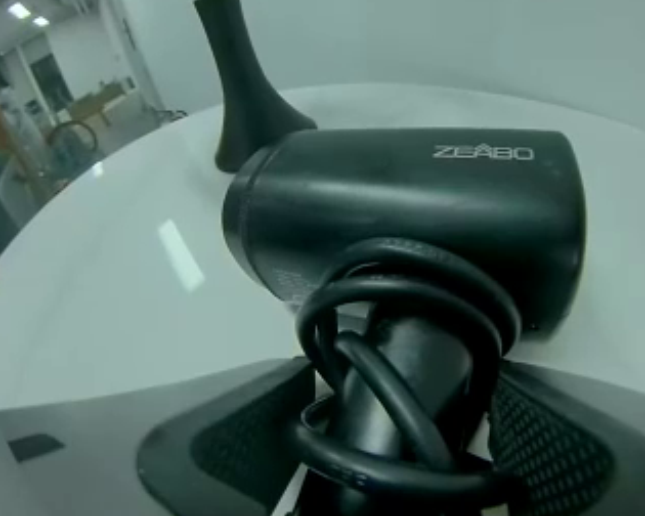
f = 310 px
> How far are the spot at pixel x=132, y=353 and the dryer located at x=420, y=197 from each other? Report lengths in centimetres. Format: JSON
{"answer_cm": 18.6}
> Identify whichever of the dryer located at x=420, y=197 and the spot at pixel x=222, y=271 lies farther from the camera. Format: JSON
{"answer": "spot at pixel x=222, y=271"}
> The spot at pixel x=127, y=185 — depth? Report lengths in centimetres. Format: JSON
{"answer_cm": 32.7}
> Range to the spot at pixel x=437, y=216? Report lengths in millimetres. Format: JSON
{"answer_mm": 86}
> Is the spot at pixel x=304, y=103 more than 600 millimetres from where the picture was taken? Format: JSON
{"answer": false}
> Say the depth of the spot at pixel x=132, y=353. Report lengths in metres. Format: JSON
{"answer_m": 0.180}
